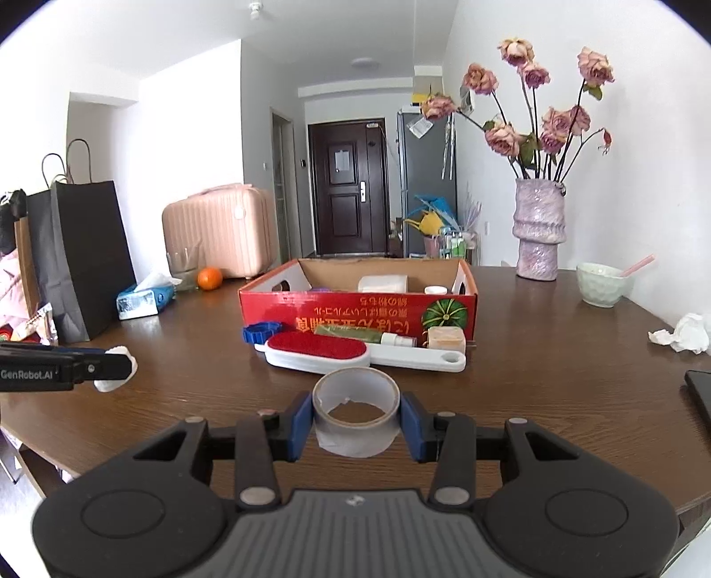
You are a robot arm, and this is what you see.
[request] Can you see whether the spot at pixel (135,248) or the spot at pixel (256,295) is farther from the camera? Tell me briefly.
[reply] The spot at pixel (135,248), I'd say.
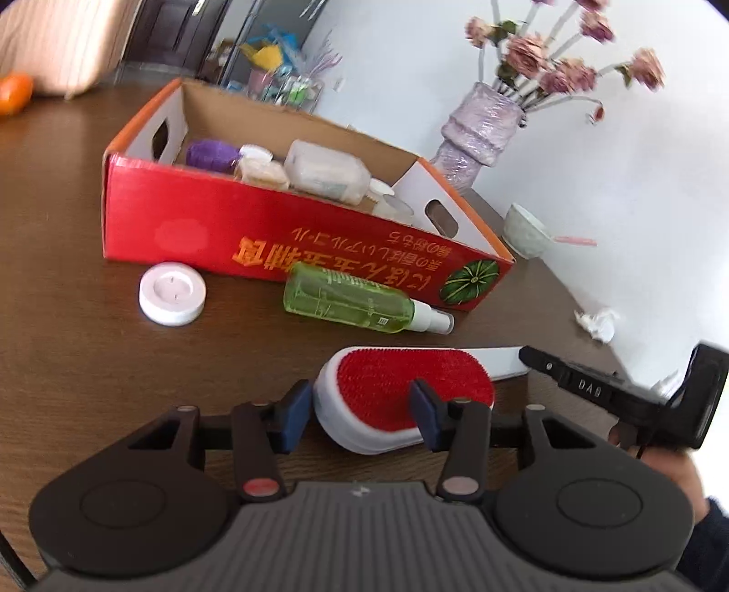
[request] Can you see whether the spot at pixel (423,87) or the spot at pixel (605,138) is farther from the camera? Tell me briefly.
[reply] The spot at pixel (423,87), I'd say.
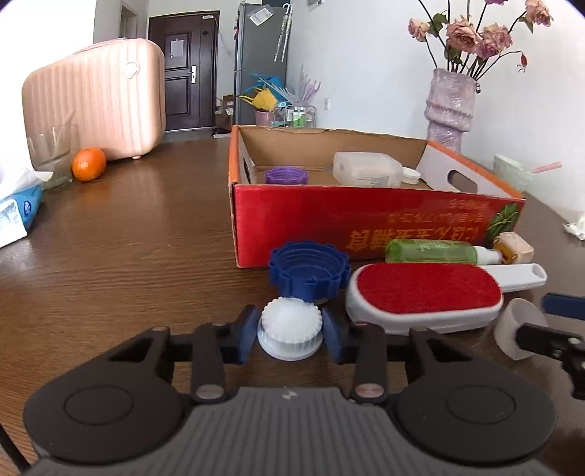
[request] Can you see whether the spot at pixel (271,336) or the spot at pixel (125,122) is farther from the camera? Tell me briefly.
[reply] The spot at pixel (125,122), I'd say.
